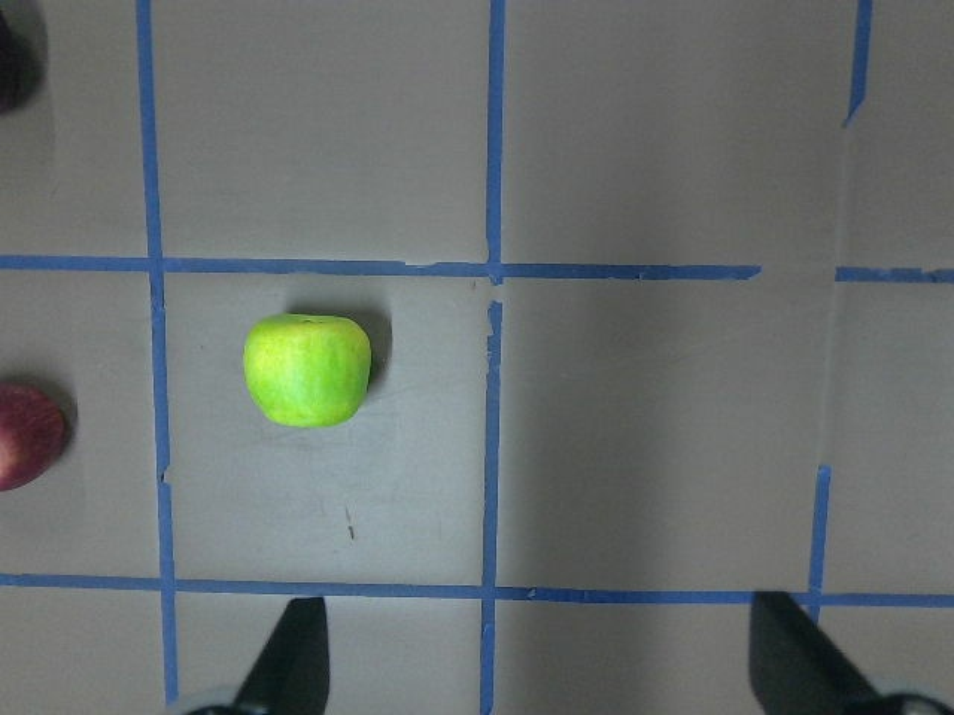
Q: Hey, how wide's the yellow-green apple, in cm? Number only.
A: 7.9
Q: What's the distance from my viewpoint to the yellow-green apple, in cm? Number only.
A: 42.1
